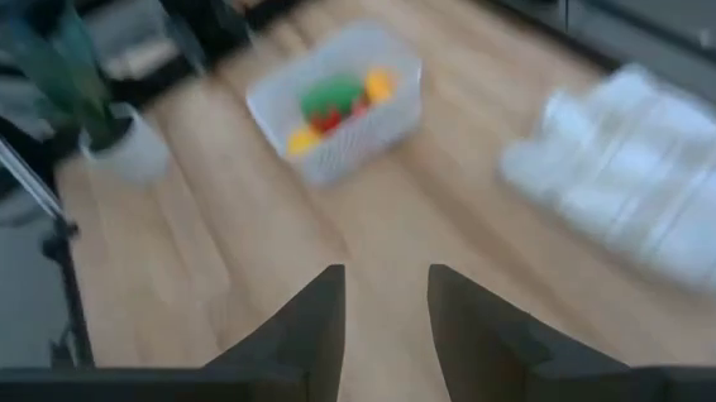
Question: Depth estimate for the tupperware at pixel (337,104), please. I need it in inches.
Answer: ~21.2 inches.

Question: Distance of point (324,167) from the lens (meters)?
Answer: ~0.514 meters.

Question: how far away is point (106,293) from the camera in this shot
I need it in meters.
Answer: ~0.539 meters.

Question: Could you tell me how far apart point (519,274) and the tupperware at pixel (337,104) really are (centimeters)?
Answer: ~30.4 centimeters.

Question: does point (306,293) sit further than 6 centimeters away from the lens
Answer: Yes.

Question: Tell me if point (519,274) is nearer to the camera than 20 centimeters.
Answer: No.

